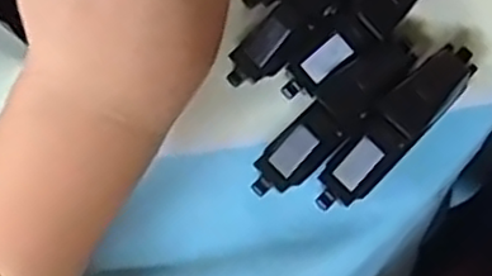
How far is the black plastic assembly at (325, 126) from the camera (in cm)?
29.6
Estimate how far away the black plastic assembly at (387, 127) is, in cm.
29.6
